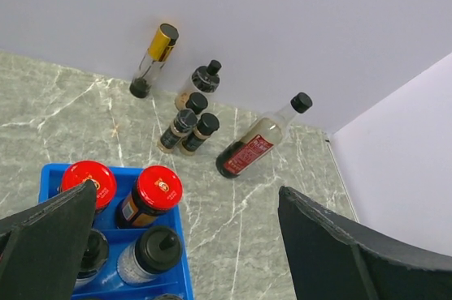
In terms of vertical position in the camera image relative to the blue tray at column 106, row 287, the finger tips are further up.
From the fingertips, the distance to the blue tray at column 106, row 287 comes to 39 cm.
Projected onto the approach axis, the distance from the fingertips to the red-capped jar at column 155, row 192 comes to 15 cm.
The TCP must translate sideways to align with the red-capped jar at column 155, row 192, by 5 cm left.
